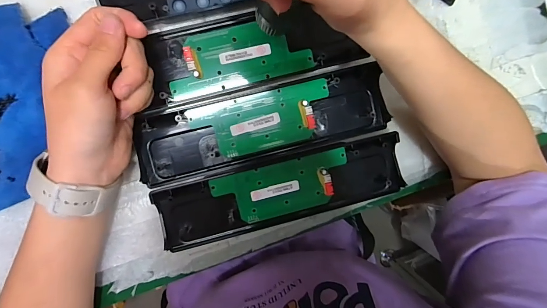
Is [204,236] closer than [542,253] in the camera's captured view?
No

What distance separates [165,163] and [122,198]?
54 millimetres

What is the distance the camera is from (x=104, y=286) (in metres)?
0.314

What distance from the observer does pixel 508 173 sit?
0.263 meters

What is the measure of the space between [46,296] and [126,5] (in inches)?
9.91

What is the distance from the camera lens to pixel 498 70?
332 mm

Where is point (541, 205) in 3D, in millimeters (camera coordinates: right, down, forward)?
(210, 40, 243)

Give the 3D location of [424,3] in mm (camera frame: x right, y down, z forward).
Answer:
(156, -155, 316)

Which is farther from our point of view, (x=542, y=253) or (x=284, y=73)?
(x=284, y=73)

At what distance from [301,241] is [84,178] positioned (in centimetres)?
28.7

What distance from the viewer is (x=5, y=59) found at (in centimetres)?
26.8

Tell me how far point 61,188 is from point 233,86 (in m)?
0.162

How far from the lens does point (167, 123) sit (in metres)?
0.294

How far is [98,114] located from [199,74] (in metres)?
0.104

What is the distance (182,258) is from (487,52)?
0.386 metres

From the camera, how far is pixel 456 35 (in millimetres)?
322

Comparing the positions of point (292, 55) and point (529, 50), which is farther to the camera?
point (529, 50)

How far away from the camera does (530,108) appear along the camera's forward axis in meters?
0.348

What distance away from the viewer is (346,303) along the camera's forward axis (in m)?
0.256

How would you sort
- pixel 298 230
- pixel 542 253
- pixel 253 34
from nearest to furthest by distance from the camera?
pixel 542 253 < pixel 253 34 < pixel 298 230

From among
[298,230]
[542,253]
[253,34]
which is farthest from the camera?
[298,230]

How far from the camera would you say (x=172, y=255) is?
12.26 inches

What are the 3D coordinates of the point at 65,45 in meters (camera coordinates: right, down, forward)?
(-0.139, -0.073, 0.206)
